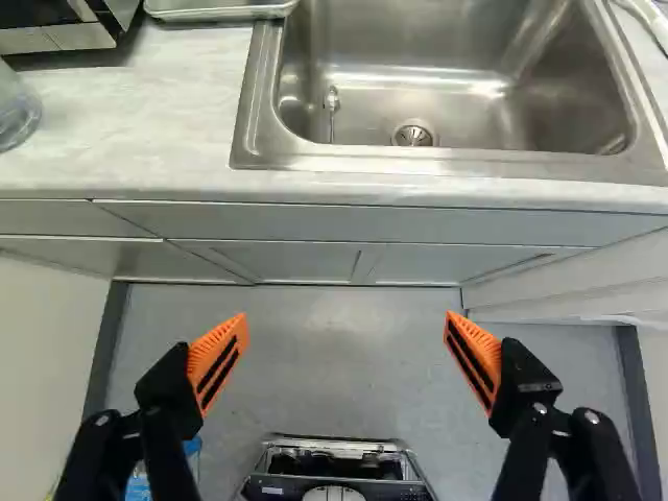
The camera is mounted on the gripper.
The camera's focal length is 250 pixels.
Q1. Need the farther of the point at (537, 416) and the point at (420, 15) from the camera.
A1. point at (420, 15)

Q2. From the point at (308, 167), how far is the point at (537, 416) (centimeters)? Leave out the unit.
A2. 30.9

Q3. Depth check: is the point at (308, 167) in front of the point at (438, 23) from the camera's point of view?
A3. Yep.

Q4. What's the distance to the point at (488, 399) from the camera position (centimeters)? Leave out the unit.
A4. 12.5

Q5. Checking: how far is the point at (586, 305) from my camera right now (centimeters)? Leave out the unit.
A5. 60.2

